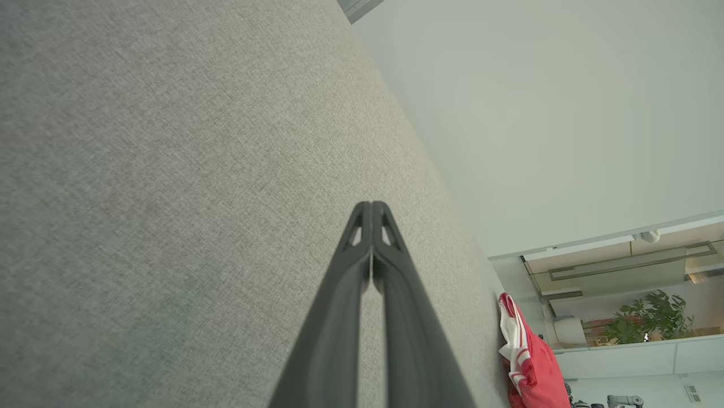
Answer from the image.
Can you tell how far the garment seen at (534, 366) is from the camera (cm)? 37.7 centimetres
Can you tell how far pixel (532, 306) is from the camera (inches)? 122.3 inches
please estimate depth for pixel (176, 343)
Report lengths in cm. 11.9 centimetres
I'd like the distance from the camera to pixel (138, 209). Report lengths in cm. 11.7 centimetres
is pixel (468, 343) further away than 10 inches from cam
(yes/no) yes
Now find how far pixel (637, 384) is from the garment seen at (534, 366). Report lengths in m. 3.510 metres
